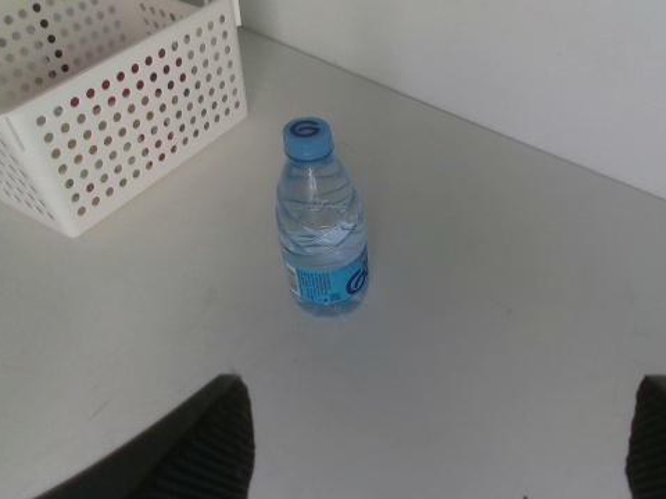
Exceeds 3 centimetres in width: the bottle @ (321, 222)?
yes
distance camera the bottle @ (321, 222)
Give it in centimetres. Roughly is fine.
44 centimetres
